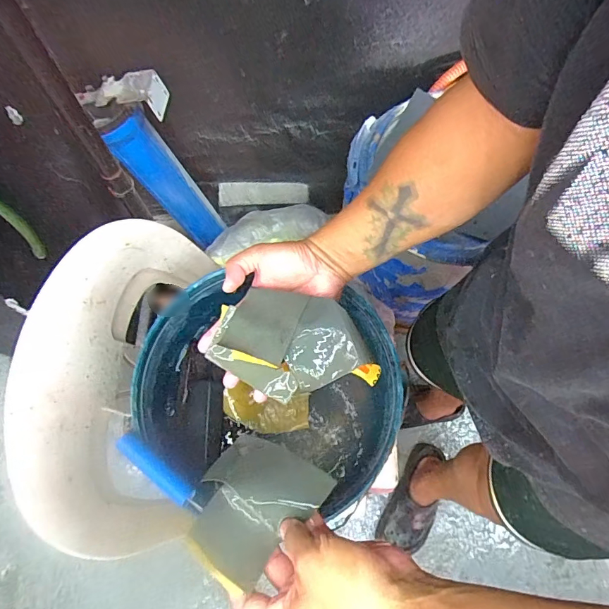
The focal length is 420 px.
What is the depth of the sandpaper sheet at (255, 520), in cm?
38.5
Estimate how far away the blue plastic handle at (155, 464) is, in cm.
41.7
